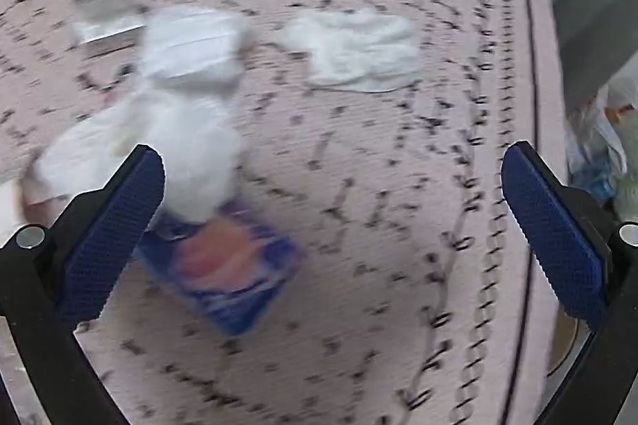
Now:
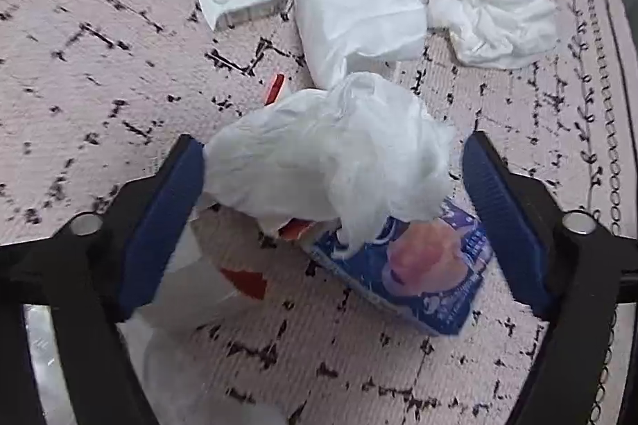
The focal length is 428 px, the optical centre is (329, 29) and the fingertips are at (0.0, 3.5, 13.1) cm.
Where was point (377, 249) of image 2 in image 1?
[167, 245]
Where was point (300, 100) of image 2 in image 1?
[110, 113]
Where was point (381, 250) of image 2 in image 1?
[170, 246]
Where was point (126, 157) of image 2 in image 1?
[6, 153]
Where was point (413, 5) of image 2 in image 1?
[224, 32]
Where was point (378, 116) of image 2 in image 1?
[170, 129]
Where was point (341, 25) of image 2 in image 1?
[155, 51]
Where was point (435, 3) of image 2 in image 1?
[289, 29]
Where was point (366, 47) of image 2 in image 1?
[169, 69]
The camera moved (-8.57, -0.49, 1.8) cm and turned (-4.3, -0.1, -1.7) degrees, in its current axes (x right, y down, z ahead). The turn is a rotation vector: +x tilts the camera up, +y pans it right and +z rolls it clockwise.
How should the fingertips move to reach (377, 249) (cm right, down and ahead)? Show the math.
Match in image 1: (167, 245)
Lens distortion: too large to triangulate
Depth ≈ 14.0 cm
Right of the camera ≈ 1.7 cm
Down from the camera ≈ 8.0 cm
Offset = (right, down, depth) − fingertips = (1.7, 8.0, 14.0) − (0.0, 3.5, 13.1) = (1.7, 4.5, 0.9) cm
Between the fingers? no
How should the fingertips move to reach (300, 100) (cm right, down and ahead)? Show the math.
Match in image 1: (110, 113)
Lens distortion: too large to triangulate
Depth ≈ 14.8 cm
Right of the camera = (x − centre x) × depth / focal length = (300 − 329) × 14.8 / 428 = -1.0 cm
Down from the camera = (y − centre y) × depth / focal length = (100 − 29) × 14.8 / 428 = 2.5 cm
Offset = (right, down, depth) − fingertips = (-1.0, 2.5, 14.8) − (0.0, 3.5, 13.1) = (-1.0, -1.0, 1.7) cm
Between the fingers? no
